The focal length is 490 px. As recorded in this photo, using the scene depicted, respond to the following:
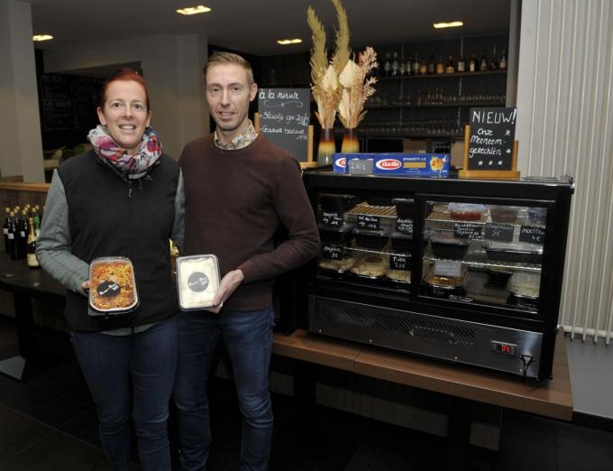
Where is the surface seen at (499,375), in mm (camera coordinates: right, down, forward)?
(726, 527, 1841)

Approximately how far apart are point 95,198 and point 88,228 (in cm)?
10

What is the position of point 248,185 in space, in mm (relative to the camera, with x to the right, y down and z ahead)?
(-200, -172, 1688)

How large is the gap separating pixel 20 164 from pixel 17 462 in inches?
145

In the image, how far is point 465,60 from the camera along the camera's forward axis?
22.1 feet

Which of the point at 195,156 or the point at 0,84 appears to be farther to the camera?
the point at 0,84

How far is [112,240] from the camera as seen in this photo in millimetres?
1595

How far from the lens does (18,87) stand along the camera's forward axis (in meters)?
5.04

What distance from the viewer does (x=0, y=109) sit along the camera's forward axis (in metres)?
5.12

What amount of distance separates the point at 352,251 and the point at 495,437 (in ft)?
4.02

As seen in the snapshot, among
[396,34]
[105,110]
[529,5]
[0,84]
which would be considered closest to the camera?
[105,110]

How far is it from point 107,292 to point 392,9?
15.5ft

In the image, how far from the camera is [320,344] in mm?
2133

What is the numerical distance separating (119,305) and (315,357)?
895 millimetres

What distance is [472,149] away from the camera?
1876 mm

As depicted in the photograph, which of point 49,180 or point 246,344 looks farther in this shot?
point 49,180

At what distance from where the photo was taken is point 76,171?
1.58 meters

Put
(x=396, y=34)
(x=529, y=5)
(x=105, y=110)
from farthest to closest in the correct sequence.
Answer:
(x=396, y=34), (x=529, y=5), (x=105, y=110)

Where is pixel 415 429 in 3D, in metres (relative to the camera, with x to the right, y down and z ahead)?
(0.58, 1.04, 2.64)

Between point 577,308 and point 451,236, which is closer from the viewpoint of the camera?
point 451,236

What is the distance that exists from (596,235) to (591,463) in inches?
45.1

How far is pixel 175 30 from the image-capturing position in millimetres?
6305

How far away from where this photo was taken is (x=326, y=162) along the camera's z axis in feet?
7.70
